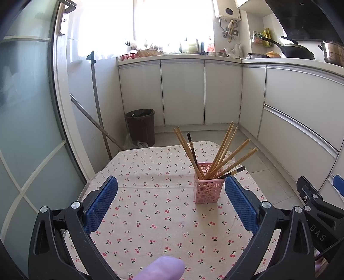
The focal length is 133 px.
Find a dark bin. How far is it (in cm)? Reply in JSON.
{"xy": [141, 126], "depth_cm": 102.5}
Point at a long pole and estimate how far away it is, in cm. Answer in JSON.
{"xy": [97, 103], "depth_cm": 61.3}
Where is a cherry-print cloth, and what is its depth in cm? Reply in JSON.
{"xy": [155, 202], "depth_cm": 36.2}
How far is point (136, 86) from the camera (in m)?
1.134
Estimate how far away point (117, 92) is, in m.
1.072
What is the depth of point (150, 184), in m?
0.429
